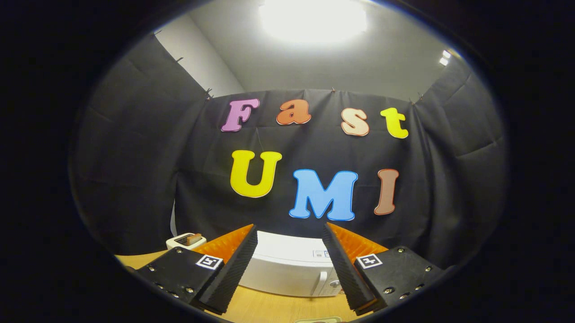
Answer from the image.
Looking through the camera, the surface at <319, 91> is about 92 cm away.
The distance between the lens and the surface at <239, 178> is 80 cm.
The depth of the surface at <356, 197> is 69 cm.
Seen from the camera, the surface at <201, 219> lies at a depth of 77 cm.
